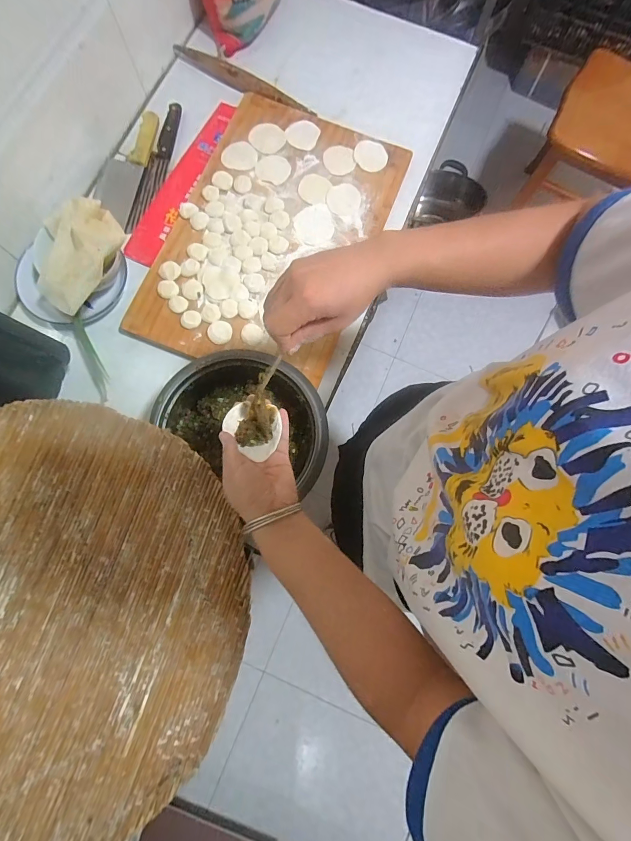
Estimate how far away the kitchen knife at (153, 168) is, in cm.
73.6
